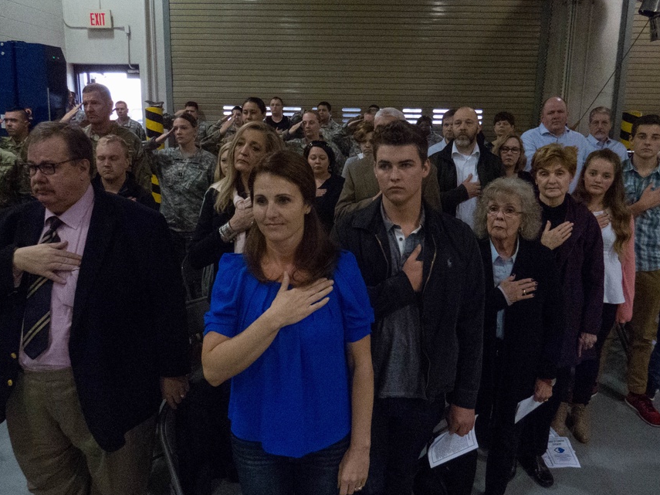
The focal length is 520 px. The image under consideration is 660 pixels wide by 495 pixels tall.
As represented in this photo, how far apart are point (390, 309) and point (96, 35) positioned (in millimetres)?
10365

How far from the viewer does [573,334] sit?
2716 mm

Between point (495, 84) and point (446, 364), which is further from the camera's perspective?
point (495, 84)

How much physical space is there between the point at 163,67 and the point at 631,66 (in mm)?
6952

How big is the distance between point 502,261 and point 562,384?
90 cm

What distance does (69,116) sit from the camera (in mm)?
5487

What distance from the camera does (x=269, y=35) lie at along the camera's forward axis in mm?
7954

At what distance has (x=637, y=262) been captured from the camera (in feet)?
11.3

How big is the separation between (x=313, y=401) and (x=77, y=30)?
10.9 m

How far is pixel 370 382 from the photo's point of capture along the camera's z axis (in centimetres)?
157

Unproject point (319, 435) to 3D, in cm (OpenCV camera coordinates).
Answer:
(-3, 54, 150)

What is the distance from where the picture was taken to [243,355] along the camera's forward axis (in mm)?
1371

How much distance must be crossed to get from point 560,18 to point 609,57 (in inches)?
42.6

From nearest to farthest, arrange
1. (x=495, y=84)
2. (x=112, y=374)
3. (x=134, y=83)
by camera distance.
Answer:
(x=112, y=374) → (x=495, y=84) → (x=134, y=83)

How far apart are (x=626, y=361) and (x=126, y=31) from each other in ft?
32.1

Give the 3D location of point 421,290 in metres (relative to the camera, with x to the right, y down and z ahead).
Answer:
(0.32, 0.15, 1.83)

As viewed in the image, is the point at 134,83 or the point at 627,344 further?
the point at 134,83

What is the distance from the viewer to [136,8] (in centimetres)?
968

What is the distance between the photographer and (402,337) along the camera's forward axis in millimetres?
1853

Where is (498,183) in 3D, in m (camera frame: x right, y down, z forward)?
(0.77, -0.30, 2.37)

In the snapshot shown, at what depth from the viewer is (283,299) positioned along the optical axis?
1377 millimetres

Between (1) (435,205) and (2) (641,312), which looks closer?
(1) (435,205)

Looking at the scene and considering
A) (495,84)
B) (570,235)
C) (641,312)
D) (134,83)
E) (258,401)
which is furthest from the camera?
(134,83)
